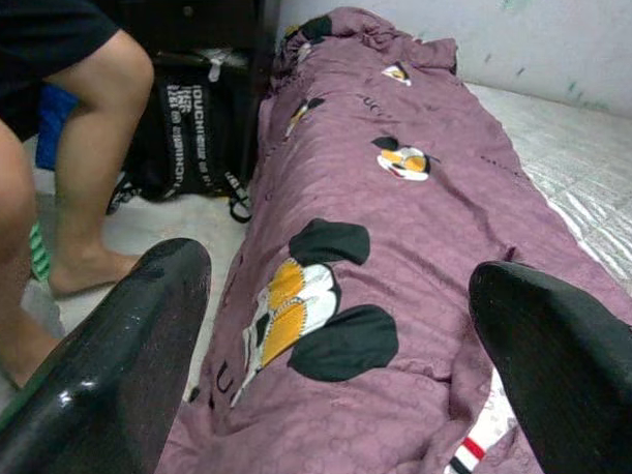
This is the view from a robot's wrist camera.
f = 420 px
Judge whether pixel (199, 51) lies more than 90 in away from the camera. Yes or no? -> no
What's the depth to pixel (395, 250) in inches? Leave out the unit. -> 19.6
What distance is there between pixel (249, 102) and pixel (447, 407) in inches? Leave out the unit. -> 38.0
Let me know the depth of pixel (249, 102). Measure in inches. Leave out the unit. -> 43.8
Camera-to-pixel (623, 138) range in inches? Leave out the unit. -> 47.8
